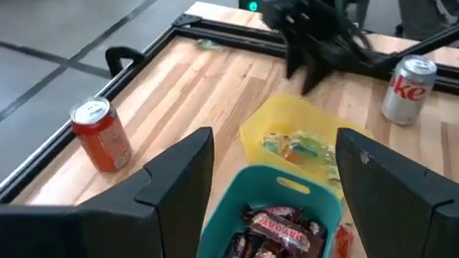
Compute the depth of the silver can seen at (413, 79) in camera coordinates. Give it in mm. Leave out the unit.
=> 532
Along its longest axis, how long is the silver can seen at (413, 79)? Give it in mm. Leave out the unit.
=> 128
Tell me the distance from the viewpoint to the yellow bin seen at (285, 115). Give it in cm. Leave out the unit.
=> 58.4
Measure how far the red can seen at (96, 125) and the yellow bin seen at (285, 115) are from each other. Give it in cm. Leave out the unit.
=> 31.1
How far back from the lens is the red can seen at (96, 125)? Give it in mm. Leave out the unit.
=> 458
